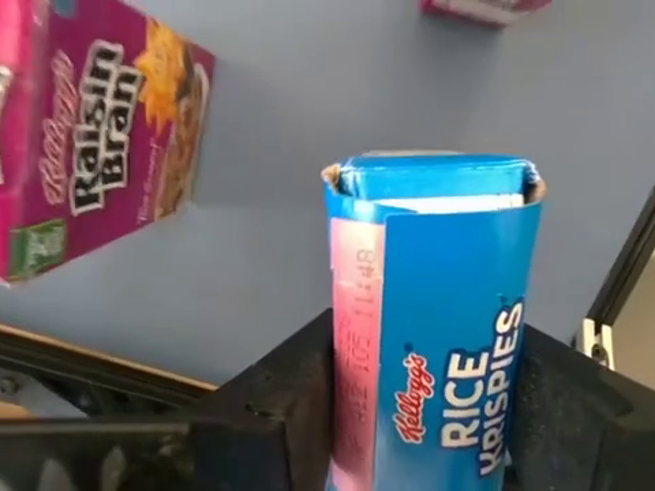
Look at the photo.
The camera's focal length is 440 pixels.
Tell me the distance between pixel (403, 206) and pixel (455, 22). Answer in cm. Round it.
17 cm.

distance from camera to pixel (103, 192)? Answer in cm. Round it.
14 cm.

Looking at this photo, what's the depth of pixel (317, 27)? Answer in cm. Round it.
20 cm.

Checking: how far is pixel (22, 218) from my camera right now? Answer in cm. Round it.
11 cm.

